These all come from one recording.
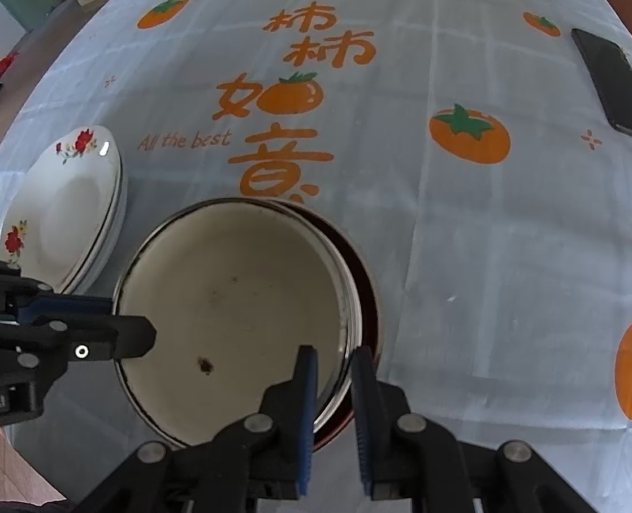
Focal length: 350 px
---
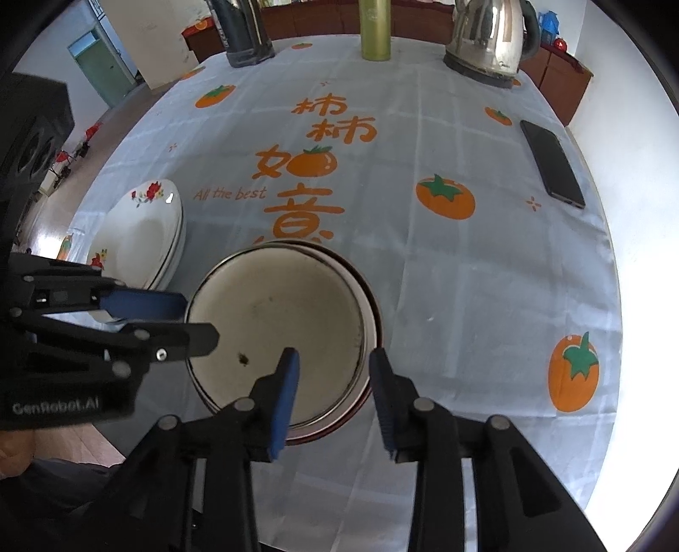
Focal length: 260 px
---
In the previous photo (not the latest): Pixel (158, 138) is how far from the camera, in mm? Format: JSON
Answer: {"result_mm": 285}
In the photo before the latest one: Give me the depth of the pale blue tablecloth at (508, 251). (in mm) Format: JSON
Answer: {"result_mm": 198}
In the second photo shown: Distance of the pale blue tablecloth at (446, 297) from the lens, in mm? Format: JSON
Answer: {"result_mm": 202}
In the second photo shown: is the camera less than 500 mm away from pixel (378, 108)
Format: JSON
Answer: {"result": true}
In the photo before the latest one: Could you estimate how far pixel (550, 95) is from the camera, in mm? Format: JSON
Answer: {"result_mm": 233}
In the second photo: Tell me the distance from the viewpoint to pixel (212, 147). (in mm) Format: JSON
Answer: {"result_mm": 307}
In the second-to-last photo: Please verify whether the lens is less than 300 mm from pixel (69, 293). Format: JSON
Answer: {"result": true}
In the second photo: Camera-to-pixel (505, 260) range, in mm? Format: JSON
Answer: {"result_mm": 205}
